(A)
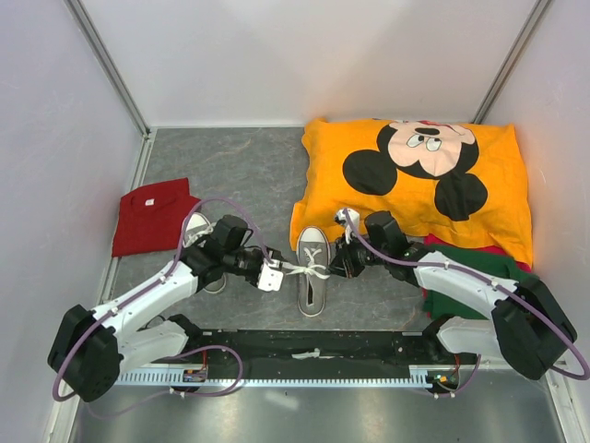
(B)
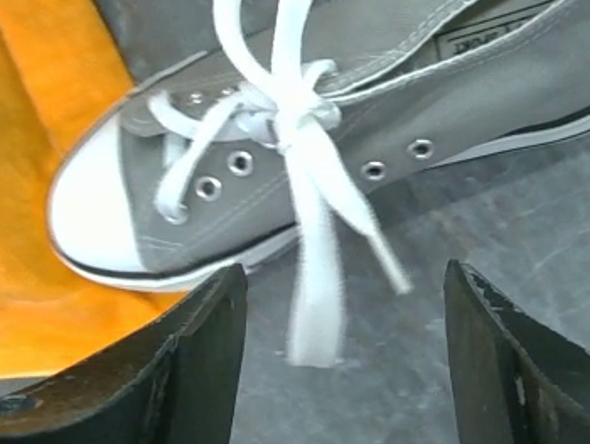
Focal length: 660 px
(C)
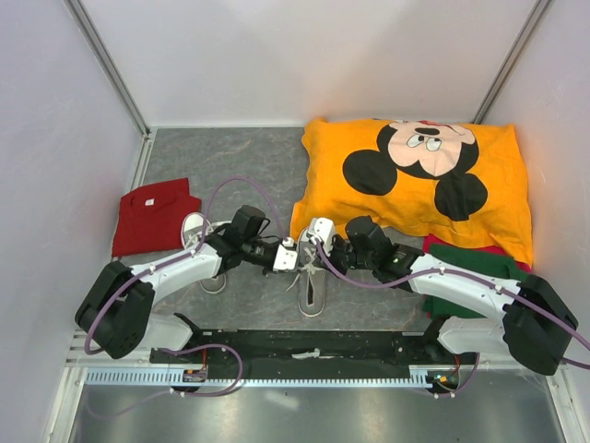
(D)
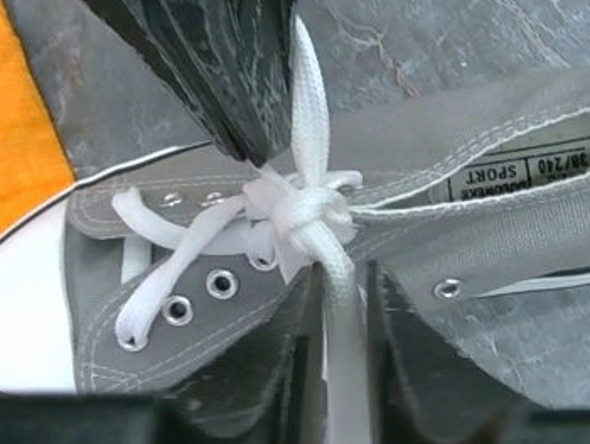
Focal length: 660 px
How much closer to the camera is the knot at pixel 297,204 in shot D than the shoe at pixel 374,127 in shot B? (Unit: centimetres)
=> 5.2
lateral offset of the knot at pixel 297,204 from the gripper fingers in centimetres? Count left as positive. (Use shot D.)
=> 1.1
